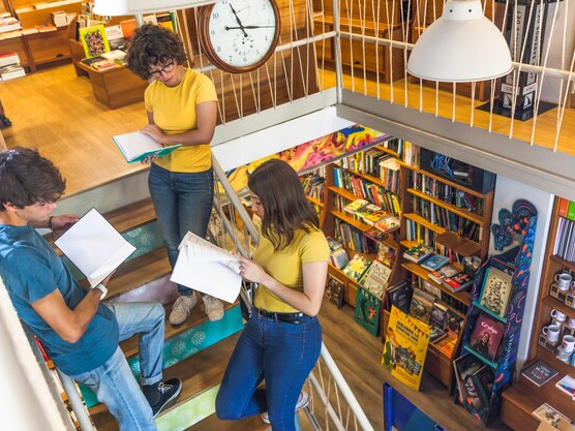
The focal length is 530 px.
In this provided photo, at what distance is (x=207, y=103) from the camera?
95.2 inches

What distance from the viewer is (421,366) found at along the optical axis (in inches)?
193

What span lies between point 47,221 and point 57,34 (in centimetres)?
565

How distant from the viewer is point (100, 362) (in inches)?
74.3

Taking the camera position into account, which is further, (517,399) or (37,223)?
(517,399)

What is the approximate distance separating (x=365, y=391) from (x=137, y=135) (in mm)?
3534

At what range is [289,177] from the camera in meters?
2.03

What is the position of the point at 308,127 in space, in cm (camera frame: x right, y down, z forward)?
(17, -69, 418)

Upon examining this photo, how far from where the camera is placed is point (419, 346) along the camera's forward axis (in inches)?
194

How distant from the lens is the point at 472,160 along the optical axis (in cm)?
342

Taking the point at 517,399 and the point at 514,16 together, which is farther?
the point at 517,399

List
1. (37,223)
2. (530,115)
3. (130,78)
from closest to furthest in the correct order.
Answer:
(37,223)
(530,115)
(130,78)

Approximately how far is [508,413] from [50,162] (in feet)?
13.8

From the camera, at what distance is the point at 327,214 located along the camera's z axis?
6348mm

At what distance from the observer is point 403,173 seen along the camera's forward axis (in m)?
5.11

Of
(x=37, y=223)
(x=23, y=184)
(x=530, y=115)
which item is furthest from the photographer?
(x=530, y=115)

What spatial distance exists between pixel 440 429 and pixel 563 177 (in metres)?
1.55

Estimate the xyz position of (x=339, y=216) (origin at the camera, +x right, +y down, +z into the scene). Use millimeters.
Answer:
(609, 12, 6179)

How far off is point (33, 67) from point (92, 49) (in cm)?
146

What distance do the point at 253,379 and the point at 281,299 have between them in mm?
470

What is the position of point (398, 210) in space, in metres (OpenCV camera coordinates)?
(1.16, -0.05, 5.54)

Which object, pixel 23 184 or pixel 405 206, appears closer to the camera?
pixel 23 184

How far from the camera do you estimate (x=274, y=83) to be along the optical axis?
3.93 m
